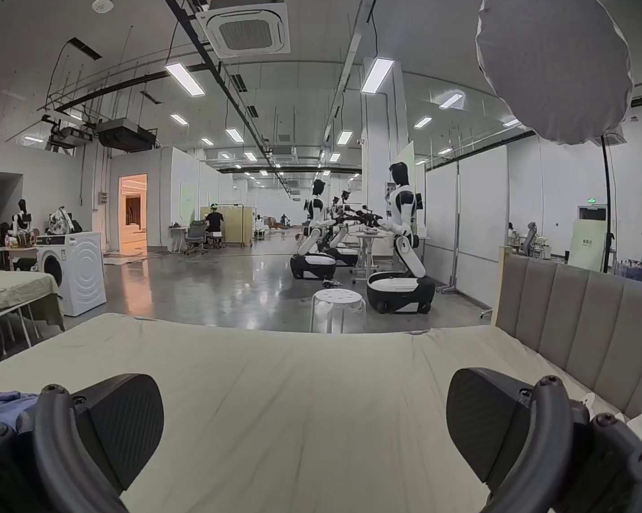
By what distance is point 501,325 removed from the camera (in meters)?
0.993

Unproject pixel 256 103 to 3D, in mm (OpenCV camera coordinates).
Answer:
(-2087, -5163, 7409)

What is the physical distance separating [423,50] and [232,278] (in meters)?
6.705

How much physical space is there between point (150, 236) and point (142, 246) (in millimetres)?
592

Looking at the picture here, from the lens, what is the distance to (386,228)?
2417 mm

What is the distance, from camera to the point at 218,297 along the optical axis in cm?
307.8

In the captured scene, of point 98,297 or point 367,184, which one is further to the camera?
point 367,184

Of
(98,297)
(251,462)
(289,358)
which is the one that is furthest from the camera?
(98,297)

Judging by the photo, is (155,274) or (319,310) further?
(155,274)

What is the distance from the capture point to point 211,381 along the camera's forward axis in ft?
2.113

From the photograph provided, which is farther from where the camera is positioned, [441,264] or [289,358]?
[441,264]

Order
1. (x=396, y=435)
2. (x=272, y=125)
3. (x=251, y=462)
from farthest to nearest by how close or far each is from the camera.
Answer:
1. (x=272, y=125)
2. (x=396, y=435)
3. (x=251, y=462)

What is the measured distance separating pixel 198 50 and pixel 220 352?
4271 millimetres

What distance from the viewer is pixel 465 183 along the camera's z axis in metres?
2.937

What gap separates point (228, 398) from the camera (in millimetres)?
578

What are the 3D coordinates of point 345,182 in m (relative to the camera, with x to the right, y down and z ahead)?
(0.872, -2.532, 8.491)

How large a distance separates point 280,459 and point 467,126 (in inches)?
424.86

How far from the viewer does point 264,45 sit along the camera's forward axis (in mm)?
2549

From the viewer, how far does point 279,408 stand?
0.563m

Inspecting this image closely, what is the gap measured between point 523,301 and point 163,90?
9.282 metres

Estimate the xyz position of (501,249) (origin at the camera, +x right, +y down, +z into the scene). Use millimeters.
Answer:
(869, -31, 1037)

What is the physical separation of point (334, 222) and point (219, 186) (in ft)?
18.496

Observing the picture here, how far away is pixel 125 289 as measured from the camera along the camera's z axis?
2.935 metres
